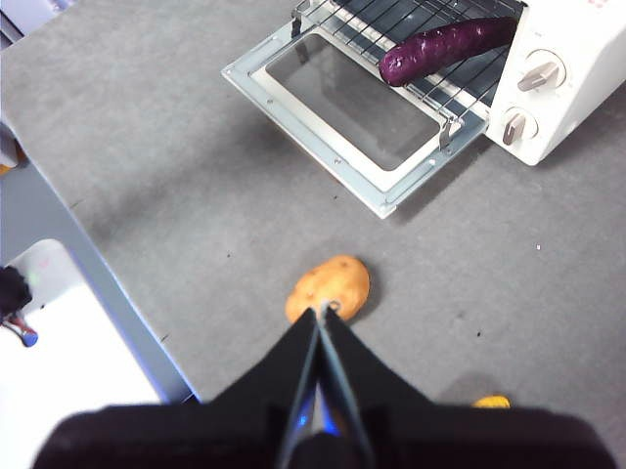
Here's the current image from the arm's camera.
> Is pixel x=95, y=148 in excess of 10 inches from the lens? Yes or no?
yes
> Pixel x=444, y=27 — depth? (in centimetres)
43.5 centimetres
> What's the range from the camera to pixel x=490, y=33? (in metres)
0.436 metres
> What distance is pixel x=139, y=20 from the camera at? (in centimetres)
67.0 centimetres
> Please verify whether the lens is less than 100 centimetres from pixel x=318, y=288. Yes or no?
yes
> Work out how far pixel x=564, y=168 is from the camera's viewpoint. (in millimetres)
497 millimetres
